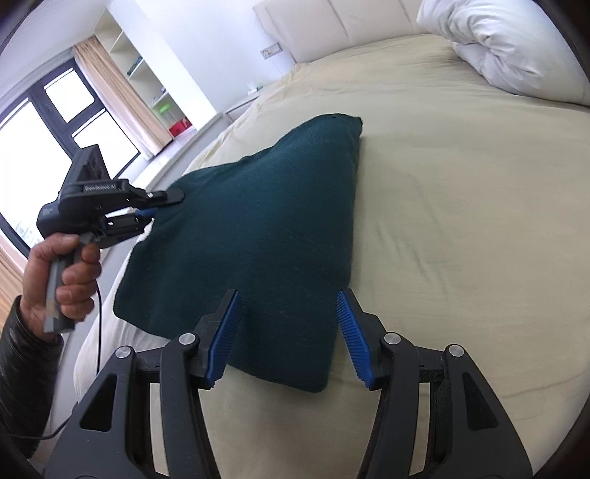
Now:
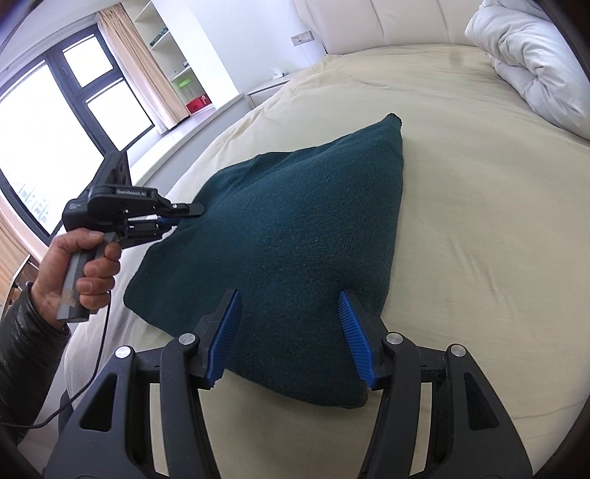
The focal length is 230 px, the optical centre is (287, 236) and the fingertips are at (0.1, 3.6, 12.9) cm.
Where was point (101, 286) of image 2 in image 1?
[82, 293]
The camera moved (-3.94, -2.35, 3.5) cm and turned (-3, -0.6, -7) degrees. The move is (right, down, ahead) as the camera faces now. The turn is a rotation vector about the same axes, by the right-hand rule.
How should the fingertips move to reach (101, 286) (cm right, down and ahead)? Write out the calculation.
Same point in image 1: (82, 293)
Lens distortion: too large to triangulate
Depth by eye ≈ 18.6 cm
Right of the camera ≈ -20.5 cm
Down from the camera ≈ 5.6 cm
From the fingertips = (right, down, depth) - fingertips = (-20.5, 5.6, 18.6) - (0.1, 3.6, 12.9) = (-20.6, 2.0, 5.7) cm
If I closed now, would that point be between the fingertips? no
